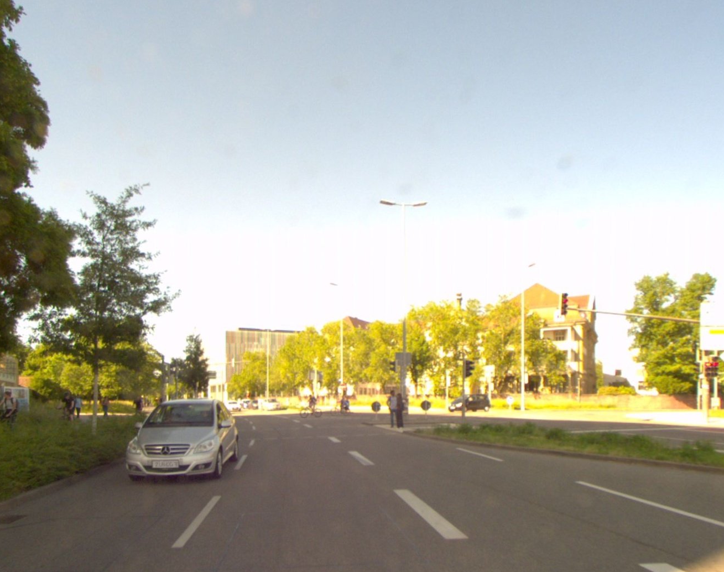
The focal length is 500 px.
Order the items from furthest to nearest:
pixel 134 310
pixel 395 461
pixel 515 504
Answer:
pixel 134 310 > pixel 395 461 > pixel 515 504

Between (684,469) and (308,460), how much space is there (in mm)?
8068

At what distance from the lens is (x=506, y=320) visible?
83500 mm

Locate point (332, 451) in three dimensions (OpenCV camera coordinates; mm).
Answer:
(-892, 4871, 14308)

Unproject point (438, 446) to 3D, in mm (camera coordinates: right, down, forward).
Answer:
(2322, 4882, 15050)

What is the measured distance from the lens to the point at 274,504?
24.1 ft

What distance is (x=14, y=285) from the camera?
51.1ft

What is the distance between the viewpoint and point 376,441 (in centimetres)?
1688

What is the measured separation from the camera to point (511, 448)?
44.0ft

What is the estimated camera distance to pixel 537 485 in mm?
8571

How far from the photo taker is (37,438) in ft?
30.9

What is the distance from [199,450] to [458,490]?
4.73m

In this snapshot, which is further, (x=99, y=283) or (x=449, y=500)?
(x=99, y=283)

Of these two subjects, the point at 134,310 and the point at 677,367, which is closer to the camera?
the point at 134,310

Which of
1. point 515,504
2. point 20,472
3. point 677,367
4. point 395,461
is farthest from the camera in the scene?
point 677,367

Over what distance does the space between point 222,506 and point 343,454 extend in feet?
21.6

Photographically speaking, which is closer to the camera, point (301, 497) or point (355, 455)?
point (301, 497)

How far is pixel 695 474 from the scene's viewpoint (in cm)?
932

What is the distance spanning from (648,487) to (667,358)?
8785cm

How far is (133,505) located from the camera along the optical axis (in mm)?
7335

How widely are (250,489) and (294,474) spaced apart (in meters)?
1.84

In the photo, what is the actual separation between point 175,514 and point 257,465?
517 cm

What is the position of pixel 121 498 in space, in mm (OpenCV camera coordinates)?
(-4196, 3616, 7815)
